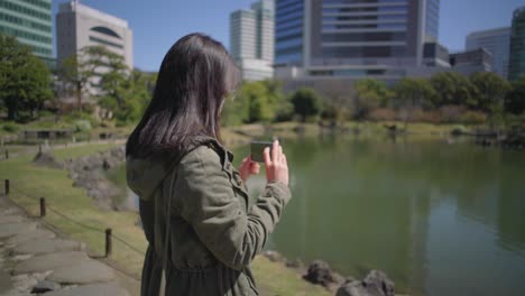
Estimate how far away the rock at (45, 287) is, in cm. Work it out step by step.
Endpoints: (31, 292), (60, 285)
True span ≈ 26.5 cm
Span in pixels = √((60 − 31)² + (292 − 285)²) = 30 px
Focal length ≈ 370 px
Depth = focal length × true span / span in pixels = 370 × 26.5 / 30 = 326.8 cm
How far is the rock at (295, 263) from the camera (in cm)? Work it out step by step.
Endpoints: (285, 264), (302, 263)
True span ≈ 27.1 cm
Span in pixels = √((302 − 285)² + (264 − 263)²) = 17 px
Depth = focal length × true span / span in pixels = 370 × 27.1 / 17 = 589.8 cm
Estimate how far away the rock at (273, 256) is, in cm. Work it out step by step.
Endpoints: (263, 252), (282, 258)
True span ≈ 32.9 cm
Span in pixels = √((282 − 263)² + (258 − 252)²) = 20 px
Depth = focal length × true span / span in pixels = 370 × 32.9 / 20 = 608.6 cm
